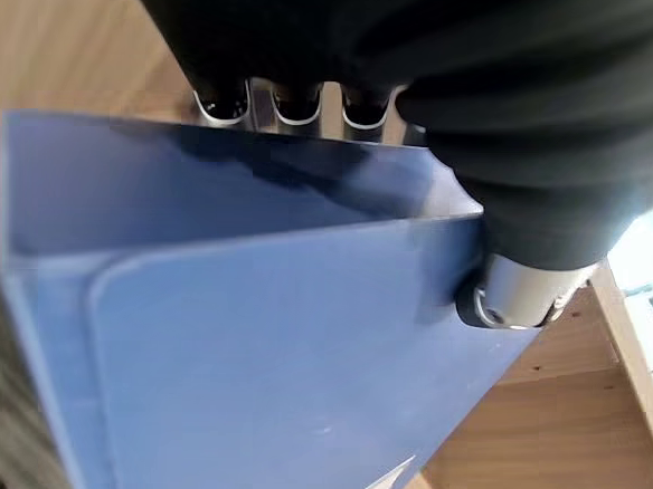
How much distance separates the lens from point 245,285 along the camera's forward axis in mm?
68

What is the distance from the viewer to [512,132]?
0.208ft

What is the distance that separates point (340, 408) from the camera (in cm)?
11.2

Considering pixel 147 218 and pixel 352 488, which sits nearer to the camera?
pixel 147 218

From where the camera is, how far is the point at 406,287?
0.095m

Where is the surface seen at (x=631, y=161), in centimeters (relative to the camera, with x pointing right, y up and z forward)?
(5.2, 1.4, 6.1)

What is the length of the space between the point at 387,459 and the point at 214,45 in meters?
0.176

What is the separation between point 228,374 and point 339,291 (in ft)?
0.103

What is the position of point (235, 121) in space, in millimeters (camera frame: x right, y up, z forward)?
(-30, 40, 119)

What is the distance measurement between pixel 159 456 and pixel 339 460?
81mm

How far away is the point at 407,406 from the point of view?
14.3 cm

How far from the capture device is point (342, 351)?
0.095 metres

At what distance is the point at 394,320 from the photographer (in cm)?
10.1

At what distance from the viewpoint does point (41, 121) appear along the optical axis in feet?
0.253

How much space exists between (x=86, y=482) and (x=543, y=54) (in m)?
0.112

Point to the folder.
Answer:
(281, 351)

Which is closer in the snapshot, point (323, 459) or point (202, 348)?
point (202, 348)

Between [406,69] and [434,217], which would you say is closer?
[406,69]
